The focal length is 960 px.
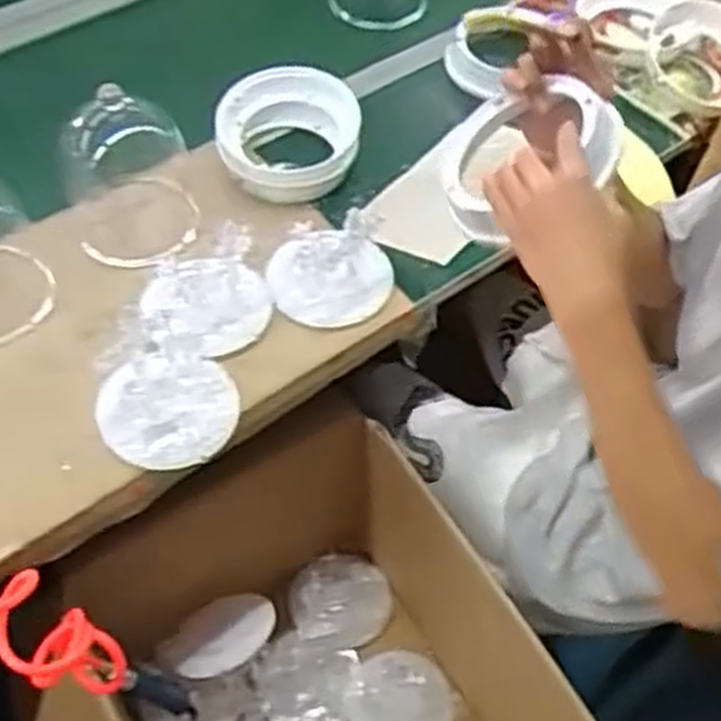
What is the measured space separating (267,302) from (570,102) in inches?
14.57

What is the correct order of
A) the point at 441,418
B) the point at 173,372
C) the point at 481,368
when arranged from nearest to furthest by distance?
the point at 173,372, the point at 441,418, the point at 481,368

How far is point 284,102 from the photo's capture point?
1.18m

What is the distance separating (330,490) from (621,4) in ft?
2.52

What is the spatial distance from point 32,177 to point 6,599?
68.8cm

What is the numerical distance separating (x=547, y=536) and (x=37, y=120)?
800 mm

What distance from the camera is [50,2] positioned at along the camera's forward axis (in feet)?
4.49

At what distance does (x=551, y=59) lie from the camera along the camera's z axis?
0.82 m

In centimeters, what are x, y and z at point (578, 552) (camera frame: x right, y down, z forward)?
(22.3, 19.6, 96.9)

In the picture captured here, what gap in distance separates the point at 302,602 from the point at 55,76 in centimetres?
77.7

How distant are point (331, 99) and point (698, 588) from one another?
748mm

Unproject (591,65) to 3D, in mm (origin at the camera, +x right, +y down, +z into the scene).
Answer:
(197, -251, 828)

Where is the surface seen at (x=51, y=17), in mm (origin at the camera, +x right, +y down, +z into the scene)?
(-429, -476, 1349)

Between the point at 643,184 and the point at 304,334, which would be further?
the point at 643,184

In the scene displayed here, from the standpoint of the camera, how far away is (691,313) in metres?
0.98

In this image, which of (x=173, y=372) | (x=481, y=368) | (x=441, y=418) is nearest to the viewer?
(x=173, y=372)

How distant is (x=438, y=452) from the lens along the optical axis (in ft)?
3.60

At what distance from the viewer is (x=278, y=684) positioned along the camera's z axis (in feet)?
3.91

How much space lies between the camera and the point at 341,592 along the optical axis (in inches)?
47.83

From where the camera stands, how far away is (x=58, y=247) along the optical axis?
1071 mm

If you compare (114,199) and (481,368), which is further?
(481,368)

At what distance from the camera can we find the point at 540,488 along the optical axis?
3.245ft

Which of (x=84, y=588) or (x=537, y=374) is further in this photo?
(x=537, y=374)
